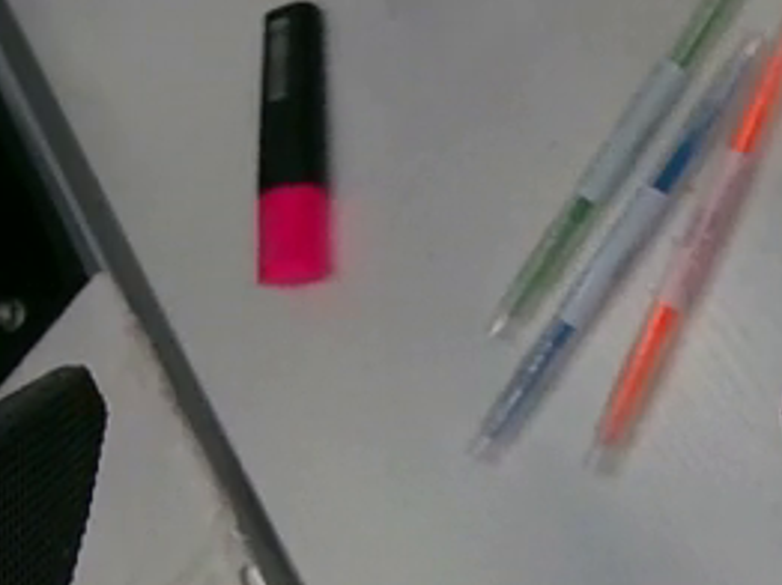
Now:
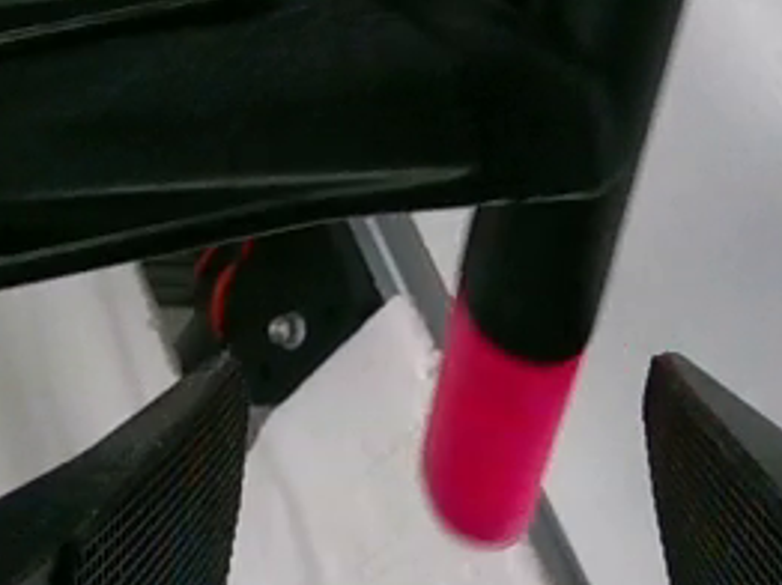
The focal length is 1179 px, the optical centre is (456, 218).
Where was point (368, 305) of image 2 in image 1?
[75, 284]
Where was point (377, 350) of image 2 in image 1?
[85, 322]
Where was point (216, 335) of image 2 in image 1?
out of view
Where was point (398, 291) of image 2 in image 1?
[100, 267]
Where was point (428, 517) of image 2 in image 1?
[125, 451]
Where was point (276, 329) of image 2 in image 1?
out of view
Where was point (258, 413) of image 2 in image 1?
out of view
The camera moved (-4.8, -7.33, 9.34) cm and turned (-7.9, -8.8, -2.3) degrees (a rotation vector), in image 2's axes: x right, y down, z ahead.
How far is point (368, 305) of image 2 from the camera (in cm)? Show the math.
Same point in image 1: (75, 284)
Lens distortion: small
Corrected for the turn = (75, 284) rotated by (7.9, 8.8, 2.3) degrees = (267, 110)
Parallax in y = 110 − 305 = -195 px
Pixels from centre = 110 − 218 = -108 px
Depth = (focal length × move down − pixels from centre × move ahead) ÷ parallax = (1179 × (-7.33) − (-108) × 9.34) ÷ (-195) = (-8642.07 − (-1008.72)) ÷ (-195) = -7633.35 ÷ (-195) = 39.1 cm
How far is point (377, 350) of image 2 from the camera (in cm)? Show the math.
Same point in image 1: (85, 322)
Lens distortion: small
Corrected for the turn = (85, 322) rotated by (7.9, 8.8, 2.3) degrees = (276, 147)
Parallax in y = 147 − 350 = -203 px
Pixels from centre = 147 − 218 = -71 px
Depth = (focal length × move down − pixels from centre × move ahead) ÷ parallax = (1179 × (-7.33) − (-71) × 9.34) ÷ (-203) = (-8642.07 − (-663.14)) ÷ (-203) = -7978.93 ÷ (-203) = 39.3 cm
